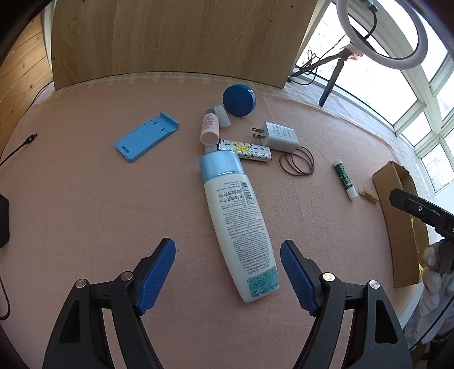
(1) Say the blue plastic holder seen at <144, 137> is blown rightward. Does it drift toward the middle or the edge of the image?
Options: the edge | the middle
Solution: the middle
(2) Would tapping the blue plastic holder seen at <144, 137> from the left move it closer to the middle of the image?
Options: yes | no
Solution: yes
